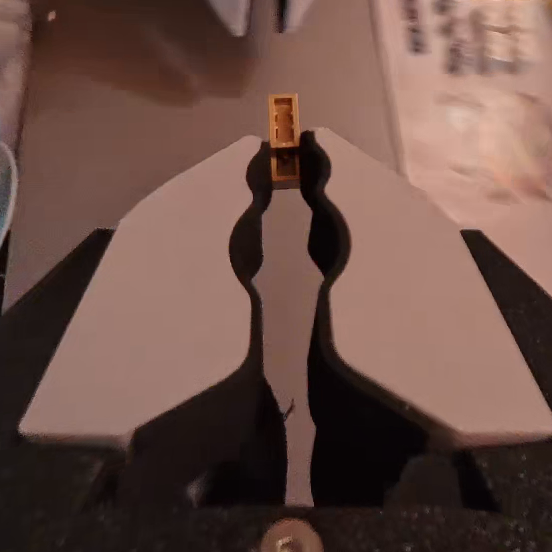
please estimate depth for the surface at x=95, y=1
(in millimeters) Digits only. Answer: 245
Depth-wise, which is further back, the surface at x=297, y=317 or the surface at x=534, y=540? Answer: surface at x=297, y=317
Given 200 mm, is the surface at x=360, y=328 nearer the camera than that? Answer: yes
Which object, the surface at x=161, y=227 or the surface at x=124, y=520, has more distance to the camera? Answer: surface at x=161, y=227
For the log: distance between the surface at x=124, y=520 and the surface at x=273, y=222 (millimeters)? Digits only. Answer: 193
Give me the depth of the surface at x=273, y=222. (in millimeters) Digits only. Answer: 243
